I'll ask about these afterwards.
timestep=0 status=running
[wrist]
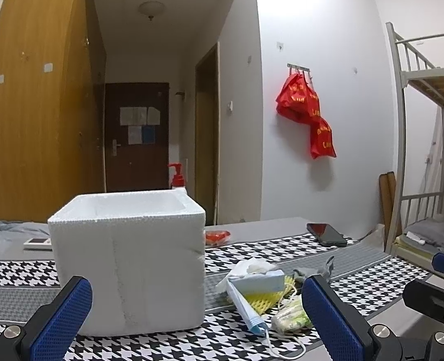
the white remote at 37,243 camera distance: 49 cm
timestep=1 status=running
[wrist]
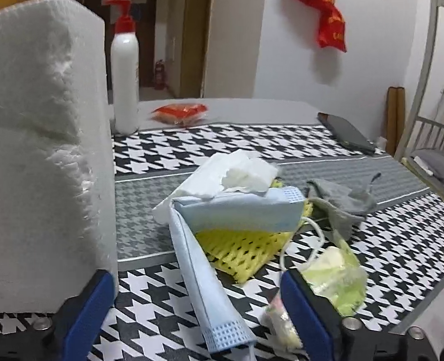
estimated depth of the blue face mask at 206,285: 12 cm
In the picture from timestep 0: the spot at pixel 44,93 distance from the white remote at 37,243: 116 cm
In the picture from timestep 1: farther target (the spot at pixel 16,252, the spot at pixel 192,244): the spot at pixel 192,244
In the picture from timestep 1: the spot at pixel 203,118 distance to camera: 42 cm
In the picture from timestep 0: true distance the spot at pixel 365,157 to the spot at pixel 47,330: 239 cm
